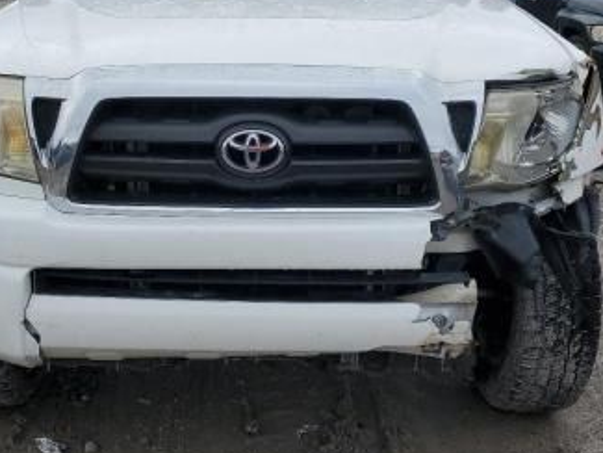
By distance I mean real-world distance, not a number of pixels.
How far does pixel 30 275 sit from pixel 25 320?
0.38ft

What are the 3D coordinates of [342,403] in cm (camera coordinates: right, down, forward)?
(14, 61, 326)

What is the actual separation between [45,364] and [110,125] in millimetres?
686

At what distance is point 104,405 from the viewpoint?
3.20 meters

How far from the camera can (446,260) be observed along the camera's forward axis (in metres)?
2.48

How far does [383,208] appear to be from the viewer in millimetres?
2395

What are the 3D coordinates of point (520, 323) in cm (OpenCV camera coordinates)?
(61, 27, 268)

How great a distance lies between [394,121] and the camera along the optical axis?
2.41 meters

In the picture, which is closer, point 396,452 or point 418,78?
point 418,78

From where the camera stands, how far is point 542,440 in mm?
3077

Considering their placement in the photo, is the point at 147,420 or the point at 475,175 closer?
the point at 475,175

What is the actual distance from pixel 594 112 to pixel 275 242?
1.12 metres

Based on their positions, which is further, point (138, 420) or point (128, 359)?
point (138, 420)

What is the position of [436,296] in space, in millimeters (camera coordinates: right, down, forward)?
(347, 178, 2447)

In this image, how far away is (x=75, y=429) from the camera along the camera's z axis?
3.05m

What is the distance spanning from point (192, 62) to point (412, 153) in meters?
0.61

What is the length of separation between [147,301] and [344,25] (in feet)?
3.32

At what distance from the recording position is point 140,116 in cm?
238

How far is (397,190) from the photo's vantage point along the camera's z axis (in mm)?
2438

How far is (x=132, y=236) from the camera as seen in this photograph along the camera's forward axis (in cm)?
231

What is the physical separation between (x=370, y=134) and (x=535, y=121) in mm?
475
